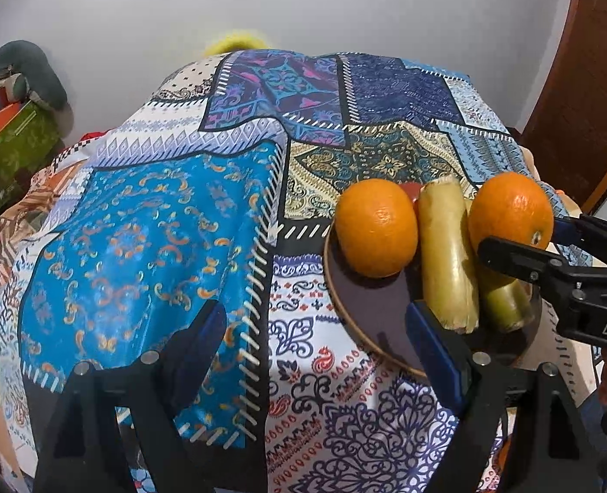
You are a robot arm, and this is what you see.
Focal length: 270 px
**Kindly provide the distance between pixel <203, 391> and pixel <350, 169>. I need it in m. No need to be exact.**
0.25

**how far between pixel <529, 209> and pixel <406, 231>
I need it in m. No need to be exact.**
0.08

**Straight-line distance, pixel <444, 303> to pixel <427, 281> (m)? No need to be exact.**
0.02

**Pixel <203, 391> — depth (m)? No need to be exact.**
0.14

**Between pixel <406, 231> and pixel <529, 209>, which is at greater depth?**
pixel <406, 231>

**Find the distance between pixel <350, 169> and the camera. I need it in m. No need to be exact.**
0.28

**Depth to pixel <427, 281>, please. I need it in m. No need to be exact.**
0.16

